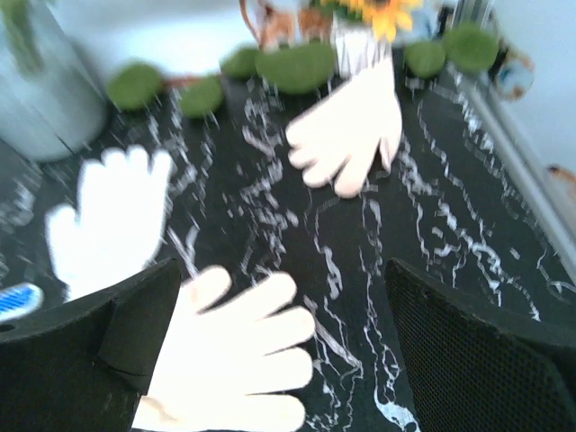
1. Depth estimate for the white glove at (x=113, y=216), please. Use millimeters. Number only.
410
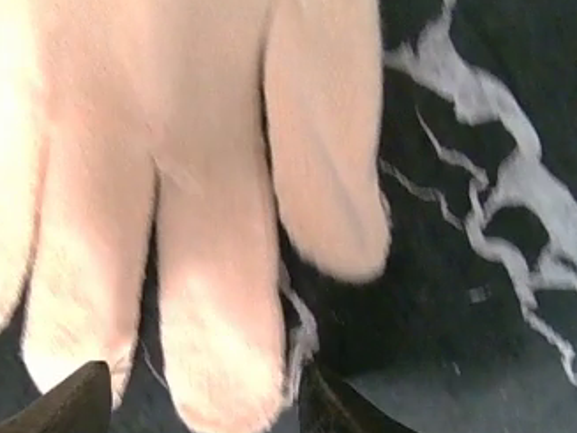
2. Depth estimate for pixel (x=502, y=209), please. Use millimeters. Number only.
138
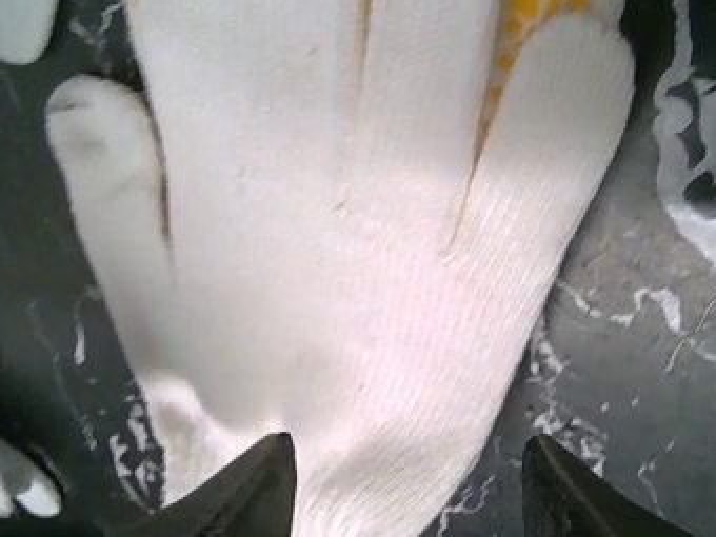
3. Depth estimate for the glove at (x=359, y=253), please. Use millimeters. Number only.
199
